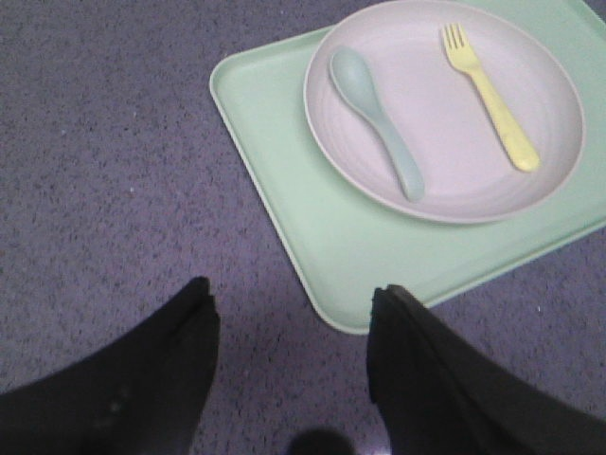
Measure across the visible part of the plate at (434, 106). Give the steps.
Physical size: about 22.2 cm
Edges: (305, 75), (581, 147)
Size in the image = sqrt((581 - 305)^2 + (147 - 75)^2) = 285 px
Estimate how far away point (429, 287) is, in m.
0.33
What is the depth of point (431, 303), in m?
0.32
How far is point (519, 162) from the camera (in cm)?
37.0
